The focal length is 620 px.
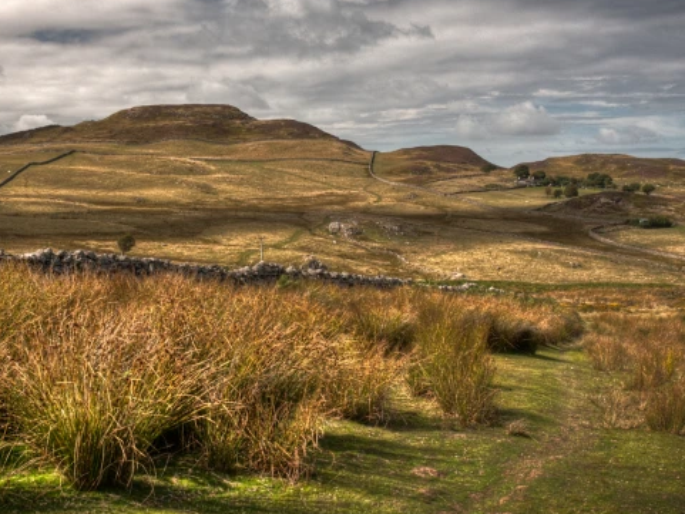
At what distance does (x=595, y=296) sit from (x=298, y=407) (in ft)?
146

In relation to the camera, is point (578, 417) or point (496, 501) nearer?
point (496, 501)

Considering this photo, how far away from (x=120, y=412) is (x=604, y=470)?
5.03 metres

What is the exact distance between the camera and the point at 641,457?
7500 mm

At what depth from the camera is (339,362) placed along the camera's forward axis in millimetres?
8021

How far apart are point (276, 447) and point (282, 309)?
4.24 metres

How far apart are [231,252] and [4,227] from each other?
21805 mm

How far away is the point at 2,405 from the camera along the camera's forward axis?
17.5 feet

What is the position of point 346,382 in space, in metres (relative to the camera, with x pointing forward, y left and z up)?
(7.87, -0.03, -1.57)

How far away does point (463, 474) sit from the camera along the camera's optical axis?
650 cm

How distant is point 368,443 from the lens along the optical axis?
7.05 meters

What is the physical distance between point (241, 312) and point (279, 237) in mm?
59573

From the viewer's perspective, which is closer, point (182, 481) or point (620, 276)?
point (182, 481)

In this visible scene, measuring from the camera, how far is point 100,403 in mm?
4825

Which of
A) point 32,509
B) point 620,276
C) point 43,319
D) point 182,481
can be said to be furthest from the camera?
point 620,276

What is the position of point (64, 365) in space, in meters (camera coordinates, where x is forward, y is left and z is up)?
(5.24, 2.45, -0.96)

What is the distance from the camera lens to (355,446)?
22.6ft

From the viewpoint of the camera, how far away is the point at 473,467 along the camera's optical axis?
6722 mm

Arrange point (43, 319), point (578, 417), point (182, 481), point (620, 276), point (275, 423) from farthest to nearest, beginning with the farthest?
point (620, 276), point (578, 417), point (43, 319), point (275, 423), point (182, 481)

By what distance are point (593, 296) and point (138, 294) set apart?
42099mm

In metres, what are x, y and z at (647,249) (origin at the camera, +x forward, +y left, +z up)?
(83.04, -37.60, 0.97)

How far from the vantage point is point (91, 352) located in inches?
211

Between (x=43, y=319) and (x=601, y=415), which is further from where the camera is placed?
(x=601, y=415)
